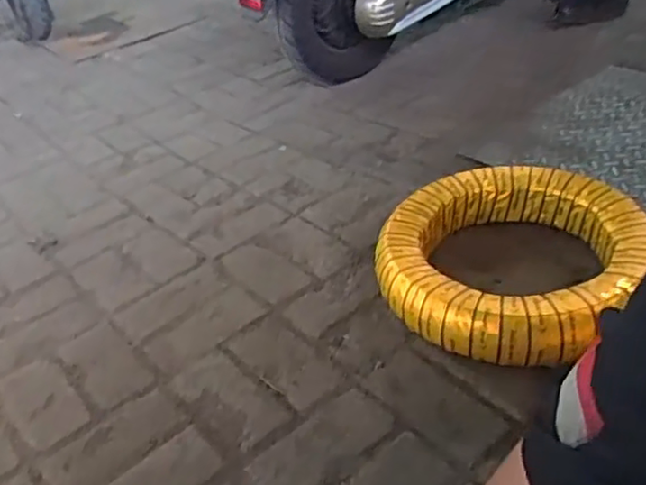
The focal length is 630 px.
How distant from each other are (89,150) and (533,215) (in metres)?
1.181

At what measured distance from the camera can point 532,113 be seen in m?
1.438

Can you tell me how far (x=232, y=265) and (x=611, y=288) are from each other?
0.636 m

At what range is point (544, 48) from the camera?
1664 mm

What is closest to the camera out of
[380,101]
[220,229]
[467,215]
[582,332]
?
[582,332]

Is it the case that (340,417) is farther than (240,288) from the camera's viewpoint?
No

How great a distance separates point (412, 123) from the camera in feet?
4.978

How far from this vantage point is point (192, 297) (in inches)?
44.44

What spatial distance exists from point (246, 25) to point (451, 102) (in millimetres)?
1100

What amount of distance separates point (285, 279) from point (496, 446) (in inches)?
18.92

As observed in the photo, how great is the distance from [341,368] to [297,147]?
73.2 centimetres

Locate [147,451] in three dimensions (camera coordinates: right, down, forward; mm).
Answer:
(-246, 292, 881)

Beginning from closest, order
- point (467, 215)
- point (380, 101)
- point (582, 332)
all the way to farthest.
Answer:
point (582, 332) → point (467, 215) → point (380, 101)

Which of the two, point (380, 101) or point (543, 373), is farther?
point (380, 101)

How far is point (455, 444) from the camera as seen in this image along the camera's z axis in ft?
2.686

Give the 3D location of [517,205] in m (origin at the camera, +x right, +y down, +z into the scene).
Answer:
(0.338, -0.065, 1.110)

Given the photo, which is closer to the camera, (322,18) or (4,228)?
(4,228)

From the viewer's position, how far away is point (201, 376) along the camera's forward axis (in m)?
0.965

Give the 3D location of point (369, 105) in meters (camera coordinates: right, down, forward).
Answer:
(0.124, -0.366, 1.690)

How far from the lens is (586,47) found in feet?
5.259

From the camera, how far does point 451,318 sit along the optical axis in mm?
887

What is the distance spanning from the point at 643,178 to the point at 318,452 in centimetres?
78.0

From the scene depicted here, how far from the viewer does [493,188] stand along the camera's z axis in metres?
1.111
